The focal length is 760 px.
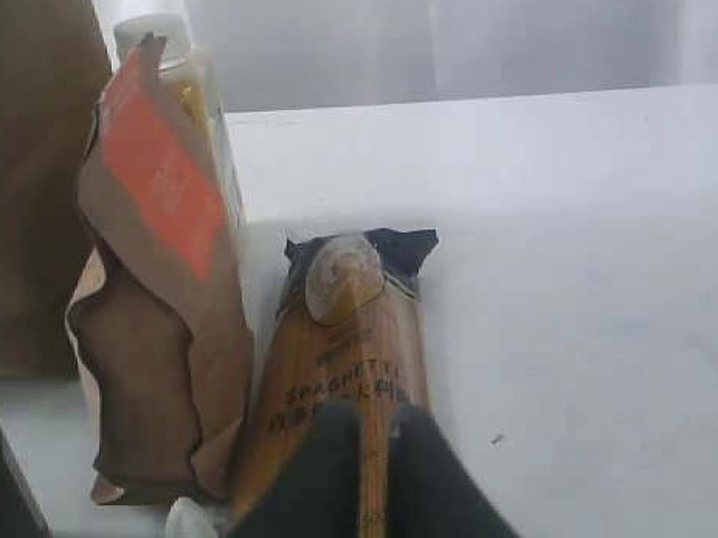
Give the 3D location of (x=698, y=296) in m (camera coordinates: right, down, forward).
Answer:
(0.186, 0.015, 0.418)

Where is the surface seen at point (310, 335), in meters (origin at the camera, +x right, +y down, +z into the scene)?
(-0.024, 0.034, 0.388)

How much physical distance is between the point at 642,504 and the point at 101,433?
0.221 m

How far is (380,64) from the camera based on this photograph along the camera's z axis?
0.753 metres

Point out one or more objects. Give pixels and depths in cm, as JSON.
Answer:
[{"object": "pasta packet", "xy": [338, 369], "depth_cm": 35.7}]

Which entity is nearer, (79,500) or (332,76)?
(79,500)

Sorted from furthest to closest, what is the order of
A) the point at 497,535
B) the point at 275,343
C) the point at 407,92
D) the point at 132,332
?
1. the point at 407,92
2. the point at 275,343
3. the point at 132,332
4. the point at 497,535

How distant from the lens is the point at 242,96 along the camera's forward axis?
801 mm

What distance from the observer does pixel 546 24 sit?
705mm

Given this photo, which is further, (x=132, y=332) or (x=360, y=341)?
(x=360, y=341)

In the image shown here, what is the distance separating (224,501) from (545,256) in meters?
0.243

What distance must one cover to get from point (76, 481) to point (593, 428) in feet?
0.778

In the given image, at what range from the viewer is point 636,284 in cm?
43.3

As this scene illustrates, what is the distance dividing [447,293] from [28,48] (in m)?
0.252

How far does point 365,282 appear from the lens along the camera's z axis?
15.62 inches

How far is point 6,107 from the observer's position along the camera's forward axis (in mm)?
366

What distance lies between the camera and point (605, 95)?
66.5cm

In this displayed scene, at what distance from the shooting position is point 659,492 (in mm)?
314
